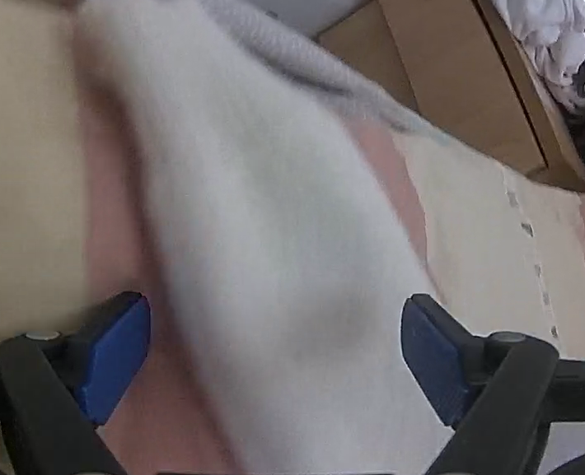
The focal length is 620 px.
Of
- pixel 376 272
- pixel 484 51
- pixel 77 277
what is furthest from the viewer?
pixel 484 51

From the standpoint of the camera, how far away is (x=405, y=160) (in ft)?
1.070

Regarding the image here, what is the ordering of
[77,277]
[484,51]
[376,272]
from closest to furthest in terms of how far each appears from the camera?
[77,277]
[376,272]
[484,51]

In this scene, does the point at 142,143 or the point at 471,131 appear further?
the point at 471,131

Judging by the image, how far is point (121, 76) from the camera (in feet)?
0.548

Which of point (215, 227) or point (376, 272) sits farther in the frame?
point (376, 272)

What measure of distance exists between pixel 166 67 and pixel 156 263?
0.181ft

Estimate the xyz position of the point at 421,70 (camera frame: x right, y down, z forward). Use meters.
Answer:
(0.194, -0.247, 0.890)

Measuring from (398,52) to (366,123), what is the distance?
0.659 m

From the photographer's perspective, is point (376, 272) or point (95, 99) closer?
point (95, 99)

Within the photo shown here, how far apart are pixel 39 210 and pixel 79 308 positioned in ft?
0.085

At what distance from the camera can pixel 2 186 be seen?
13.7 cm

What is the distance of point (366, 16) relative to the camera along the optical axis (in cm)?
96.9

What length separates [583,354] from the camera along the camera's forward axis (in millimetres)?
502

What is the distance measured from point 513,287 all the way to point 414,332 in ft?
0.960

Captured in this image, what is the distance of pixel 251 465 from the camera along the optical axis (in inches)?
6.52

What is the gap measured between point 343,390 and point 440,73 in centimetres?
77.2

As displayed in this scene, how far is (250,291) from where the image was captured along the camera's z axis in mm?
167

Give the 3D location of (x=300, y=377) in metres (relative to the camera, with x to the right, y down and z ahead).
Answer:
(0.002, 0.040, 0.173)

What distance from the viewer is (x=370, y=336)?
195 mm

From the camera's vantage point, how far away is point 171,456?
15.1cm

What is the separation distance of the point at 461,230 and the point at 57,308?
0.267 m

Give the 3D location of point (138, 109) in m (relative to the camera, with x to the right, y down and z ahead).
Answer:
(-0.043, -0.035, 0.167)
